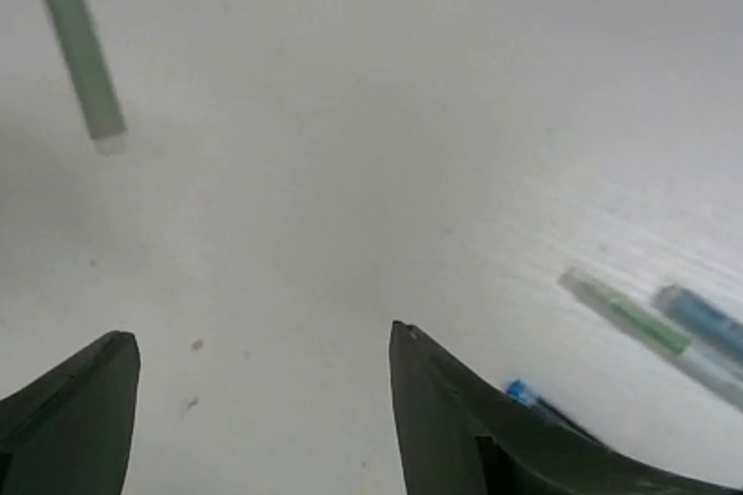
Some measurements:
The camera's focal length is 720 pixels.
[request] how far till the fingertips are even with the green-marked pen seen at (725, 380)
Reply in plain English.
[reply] Depth-wise, along the approach, the green-marked pen seen at (725, 380) lies in front of the fingers by 2.2 in.
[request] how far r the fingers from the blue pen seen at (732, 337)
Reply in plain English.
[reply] The gap between the jaw tips and the blue pen seen at (732, 337) is about 8.6 in.
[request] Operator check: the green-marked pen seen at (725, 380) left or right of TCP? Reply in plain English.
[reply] Measured against the claw, the green-marked pen seen at (725, 380) lies right.
